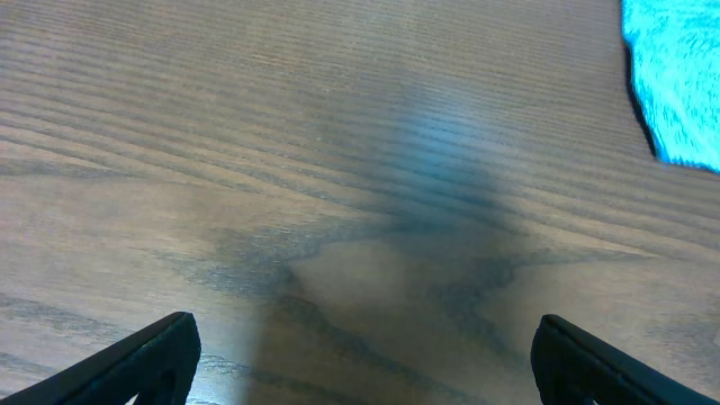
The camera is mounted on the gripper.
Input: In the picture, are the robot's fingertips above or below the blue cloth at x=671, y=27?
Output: below
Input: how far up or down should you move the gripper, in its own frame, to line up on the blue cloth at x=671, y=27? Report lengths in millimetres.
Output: up 71 mm
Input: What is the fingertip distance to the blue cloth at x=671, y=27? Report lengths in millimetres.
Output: 284 mm
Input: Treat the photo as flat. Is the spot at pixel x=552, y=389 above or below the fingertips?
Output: below
